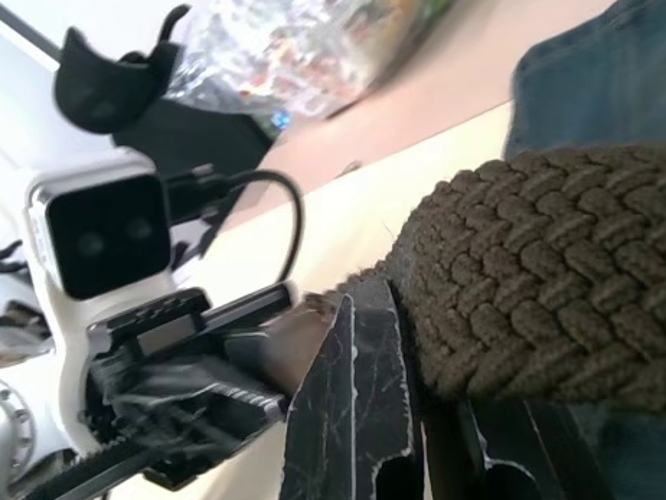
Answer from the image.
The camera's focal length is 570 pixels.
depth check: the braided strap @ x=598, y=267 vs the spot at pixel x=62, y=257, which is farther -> The spot at pixel x=62, y=257
